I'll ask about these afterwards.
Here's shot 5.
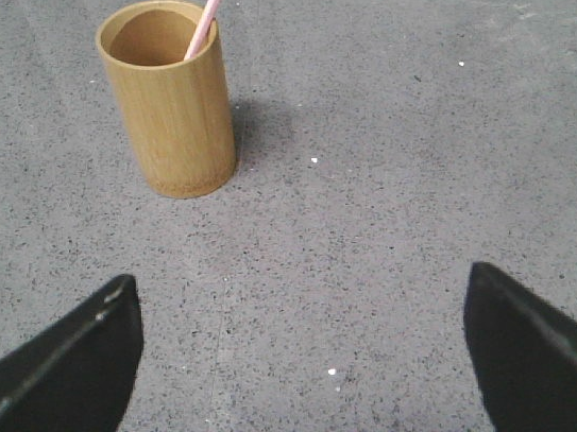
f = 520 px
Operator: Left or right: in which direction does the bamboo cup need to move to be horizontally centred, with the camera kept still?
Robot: right
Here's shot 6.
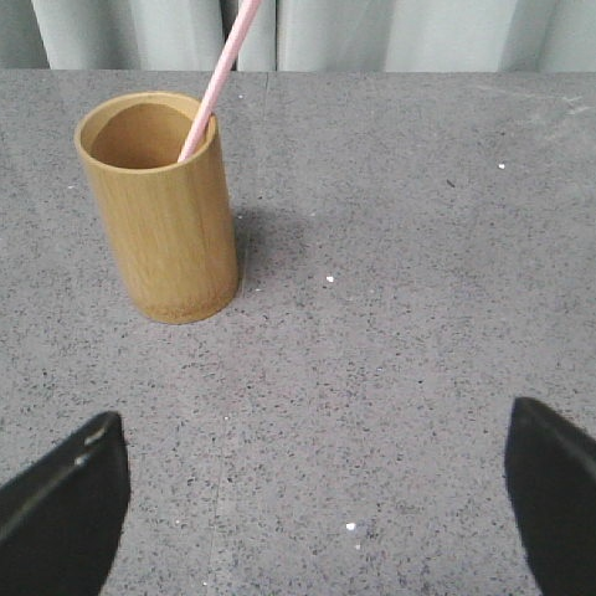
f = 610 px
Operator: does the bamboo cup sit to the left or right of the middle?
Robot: left
